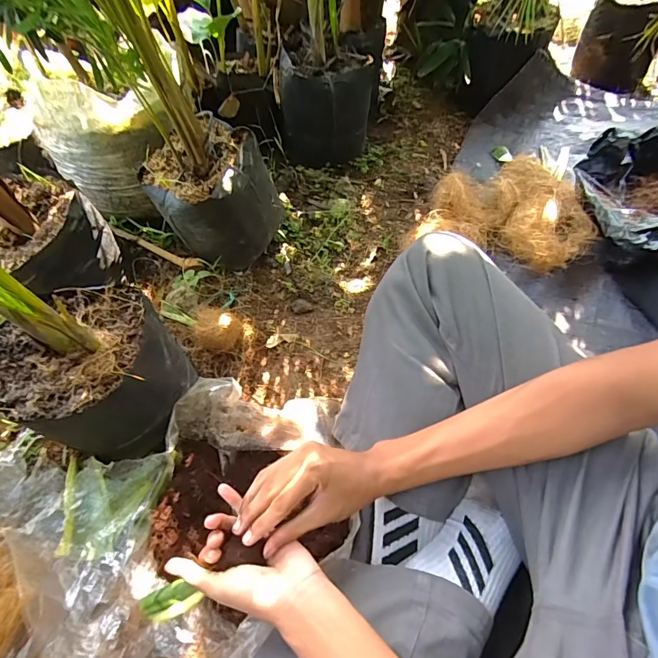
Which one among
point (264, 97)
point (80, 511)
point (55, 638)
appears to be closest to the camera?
point (55, 638)

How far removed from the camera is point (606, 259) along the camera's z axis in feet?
2.400

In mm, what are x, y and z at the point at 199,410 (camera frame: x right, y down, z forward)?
(-188, 118, 596)

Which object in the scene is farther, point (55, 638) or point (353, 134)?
point (353, 134)

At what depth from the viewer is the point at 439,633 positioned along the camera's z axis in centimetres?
37.9

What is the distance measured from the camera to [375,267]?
0.794 m

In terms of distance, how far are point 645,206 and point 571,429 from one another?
1.979 ft

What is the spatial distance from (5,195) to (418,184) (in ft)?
2.386

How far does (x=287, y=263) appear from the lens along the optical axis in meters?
0.784

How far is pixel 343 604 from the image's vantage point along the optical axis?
1.200ft

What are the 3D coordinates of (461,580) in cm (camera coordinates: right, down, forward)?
(13.5, 25.7, 42.0)

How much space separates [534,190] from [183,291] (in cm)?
64.6

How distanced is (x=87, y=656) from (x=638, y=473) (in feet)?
1.883

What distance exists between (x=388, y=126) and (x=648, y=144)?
0.548 metres

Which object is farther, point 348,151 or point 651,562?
point 348,151

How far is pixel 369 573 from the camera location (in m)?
0.436

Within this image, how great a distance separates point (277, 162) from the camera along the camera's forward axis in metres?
0.889

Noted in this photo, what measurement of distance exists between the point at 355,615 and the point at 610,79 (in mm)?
1385

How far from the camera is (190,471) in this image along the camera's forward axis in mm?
559

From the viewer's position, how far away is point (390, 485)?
0.430 metres

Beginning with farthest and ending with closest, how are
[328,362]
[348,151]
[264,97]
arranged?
1. [348,151]
2. [264,97]
3. [328,362]

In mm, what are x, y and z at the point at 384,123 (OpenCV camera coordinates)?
(139, -511, 1025)

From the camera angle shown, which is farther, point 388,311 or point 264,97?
point 264,97
